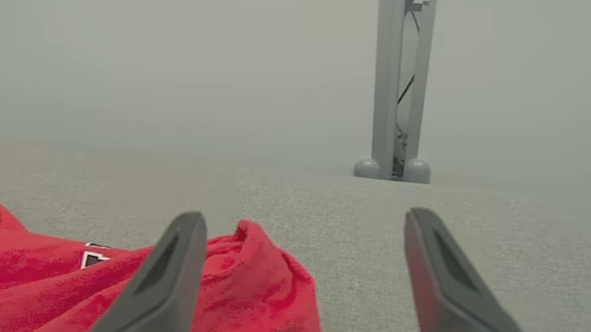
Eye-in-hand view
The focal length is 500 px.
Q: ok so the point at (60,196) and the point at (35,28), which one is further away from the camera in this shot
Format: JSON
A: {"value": "point at (35,28)"}
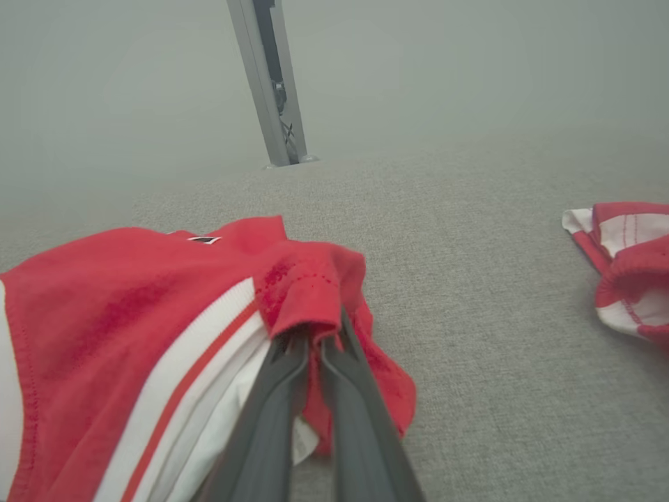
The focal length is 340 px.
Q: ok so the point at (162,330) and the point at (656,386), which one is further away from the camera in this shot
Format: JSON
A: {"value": "point at (656,386)"}
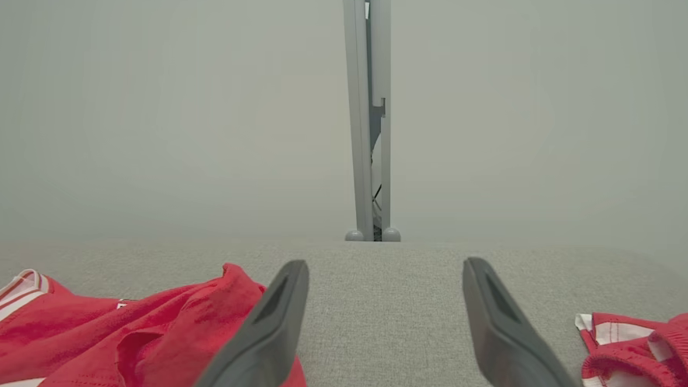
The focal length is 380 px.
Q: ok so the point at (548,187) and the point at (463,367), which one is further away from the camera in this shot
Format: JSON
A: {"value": "point at (548,187)"}
